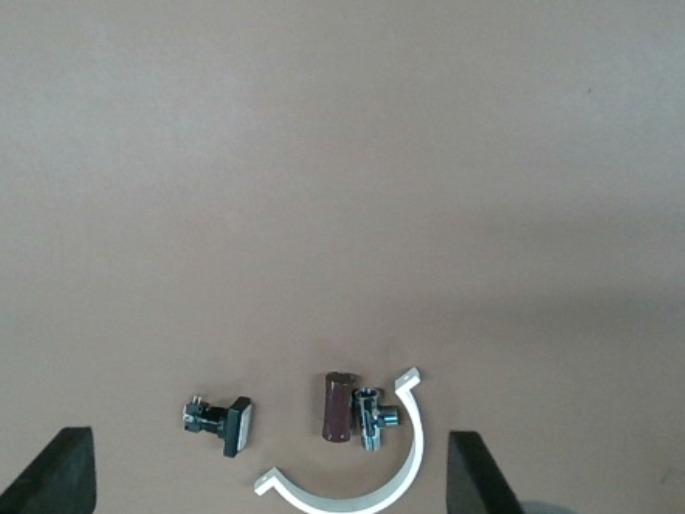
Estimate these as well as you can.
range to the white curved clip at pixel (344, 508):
23.6 in
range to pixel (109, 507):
24.3 in
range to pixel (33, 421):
23.7 in
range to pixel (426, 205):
22.4 in
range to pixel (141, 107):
21.7 in
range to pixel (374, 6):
21.2 in
